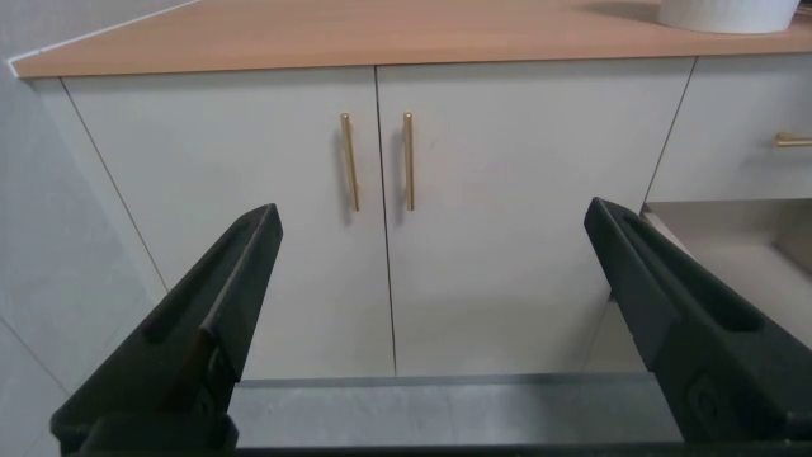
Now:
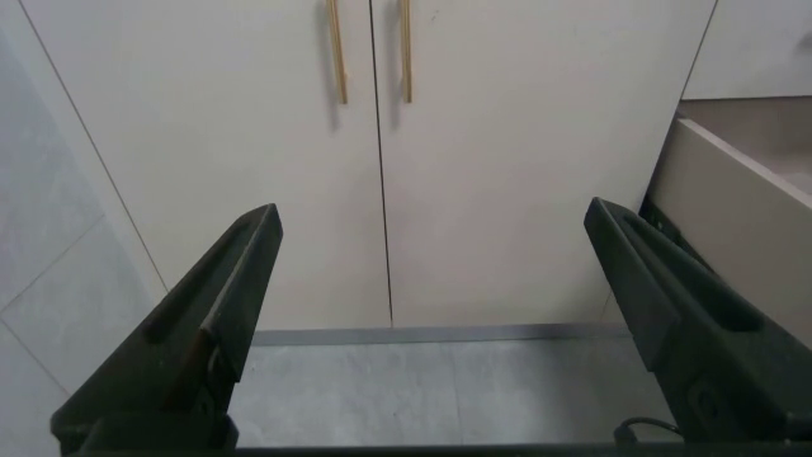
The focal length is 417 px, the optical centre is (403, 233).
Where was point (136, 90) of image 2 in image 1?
[176, 195]
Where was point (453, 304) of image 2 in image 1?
[450, 357]
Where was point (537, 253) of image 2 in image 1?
[524, 317]
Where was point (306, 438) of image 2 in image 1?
out of view
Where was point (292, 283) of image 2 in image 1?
[307, 341]
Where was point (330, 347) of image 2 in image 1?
[339, 389]
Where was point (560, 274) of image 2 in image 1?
[545, 334]
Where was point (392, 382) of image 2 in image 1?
[396, 424]
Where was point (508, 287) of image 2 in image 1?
[499, 344]
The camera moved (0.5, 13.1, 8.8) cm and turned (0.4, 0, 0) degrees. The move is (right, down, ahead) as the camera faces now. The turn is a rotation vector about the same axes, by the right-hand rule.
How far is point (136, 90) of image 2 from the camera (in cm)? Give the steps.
Same point in image 1: (176, 195)
Lens distortion: small
Without the rotation = (176, 195) rotated by (-0.4, 0, 0) degrees = (176, 198)
Disparity in y = 198 - 90 = 108 px
Pixels from centre = 198 - 233 = -35 px
Depth = (focal length × move down - pixels from centre × move ahead) / disparity = (417 × 13.1 - (-35) × 8.8) / 108 = (5462.7 - (-308)) / 108 = 5770.7 / 108 = 53.4 cm
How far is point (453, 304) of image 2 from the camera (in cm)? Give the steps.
Same point in image 1: (450, 357)
Lens distortion: small
Without the rotation = (450, 357) rotated by (-0.4, 0, 0) degrees = (450, 360)
Disparity in y = 360 - 304 = 56 px
Pixels from centre = 360 - 233 = 127 px
Depth = (focal length × move down - pixels from centre × move ahead) / disparity = (417 × 13.1 - 127 × 8.8) / 56 = (5462.7 - 1117.6) / 56 = 4345.1 / 56 = 77.6 cm
